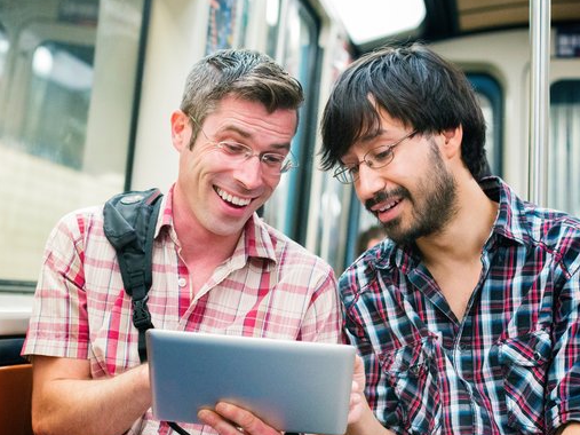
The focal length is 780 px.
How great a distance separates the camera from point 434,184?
1798 millimetres

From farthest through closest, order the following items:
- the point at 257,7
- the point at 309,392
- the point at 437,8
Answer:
the point at 437,8
the point at 257,7
the point at 309,392

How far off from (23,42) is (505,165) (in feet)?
11.4

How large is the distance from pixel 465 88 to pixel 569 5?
120 inches

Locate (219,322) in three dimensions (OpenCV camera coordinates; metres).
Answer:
(-0.16, 0.24, 1.75)

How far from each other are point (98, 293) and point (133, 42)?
134 cm

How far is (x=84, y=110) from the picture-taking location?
253 cm

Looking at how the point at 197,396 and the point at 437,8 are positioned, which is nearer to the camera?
the point at 197,396

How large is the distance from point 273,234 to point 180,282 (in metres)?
0.30

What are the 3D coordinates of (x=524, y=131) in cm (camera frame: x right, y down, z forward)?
(146, -54, 493)

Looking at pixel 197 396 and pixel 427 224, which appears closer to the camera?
pixel 197 396

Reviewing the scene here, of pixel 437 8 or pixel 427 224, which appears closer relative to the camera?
pixel 427 224

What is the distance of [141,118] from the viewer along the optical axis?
2.80 m

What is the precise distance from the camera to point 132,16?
2.74 meters

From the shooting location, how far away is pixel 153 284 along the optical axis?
1.74m

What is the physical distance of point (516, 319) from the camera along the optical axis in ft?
5.55

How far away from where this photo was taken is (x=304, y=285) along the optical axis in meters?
1.83

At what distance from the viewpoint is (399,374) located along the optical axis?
1.80 meters

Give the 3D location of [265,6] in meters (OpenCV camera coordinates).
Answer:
(-0.10, -0.84, 3.12)

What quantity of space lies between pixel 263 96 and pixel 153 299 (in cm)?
53

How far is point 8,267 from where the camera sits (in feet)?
7.03

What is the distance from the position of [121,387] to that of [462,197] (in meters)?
0.90

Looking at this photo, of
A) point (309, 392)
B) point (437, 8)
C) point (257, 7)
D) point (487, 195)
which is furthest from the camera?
point (437, 8)
